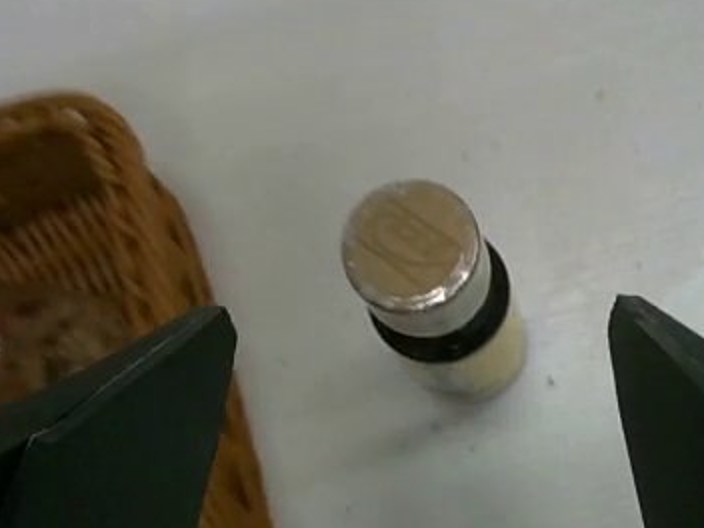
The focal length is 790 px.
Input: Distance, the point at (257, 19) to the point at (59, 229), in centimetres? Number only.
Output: 12
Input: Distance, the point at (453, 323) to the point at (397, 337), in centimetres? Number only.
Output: 3
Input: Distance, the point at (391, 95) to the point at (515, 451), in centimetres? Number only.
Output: 15
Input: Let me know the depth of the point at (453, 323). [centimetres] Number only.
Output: 17
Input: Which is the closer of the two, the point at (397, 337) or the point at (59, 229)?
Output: point at (397, 337)
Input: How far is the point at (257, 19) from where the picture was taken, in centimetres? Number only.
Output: 35
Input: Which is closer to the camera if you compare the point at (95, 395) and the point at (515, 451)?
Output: point at (95, 395)
